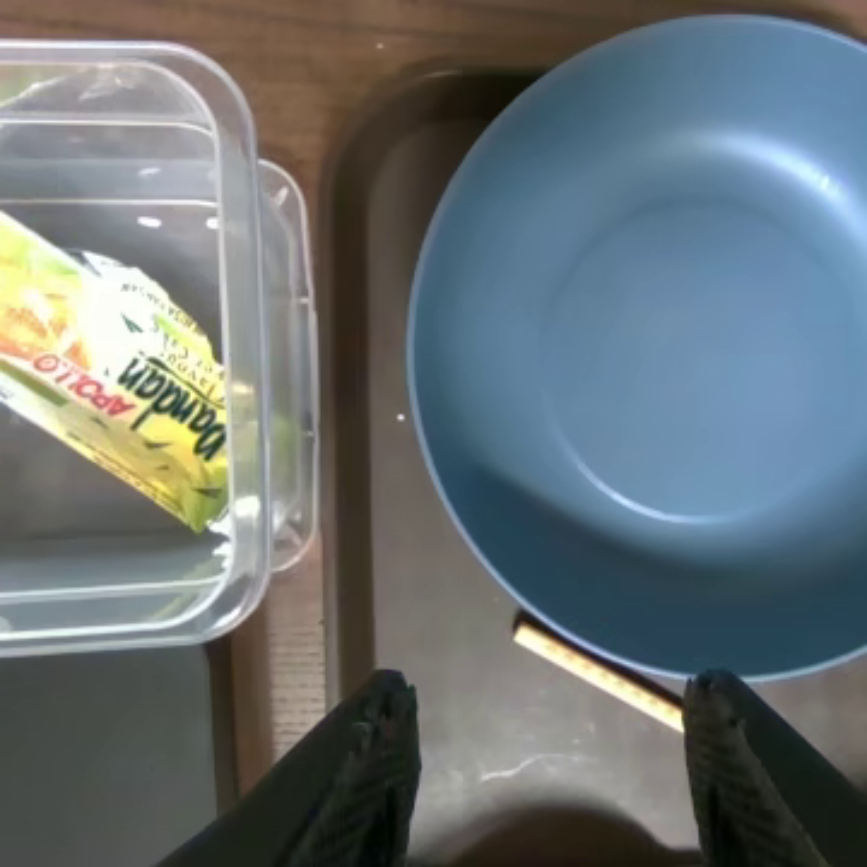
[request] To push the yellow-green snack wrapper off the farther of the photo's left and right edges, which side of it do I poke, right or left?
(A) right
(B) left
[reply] B
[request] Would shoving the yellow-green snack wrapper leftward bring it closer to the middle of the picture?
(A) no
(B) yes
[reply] A
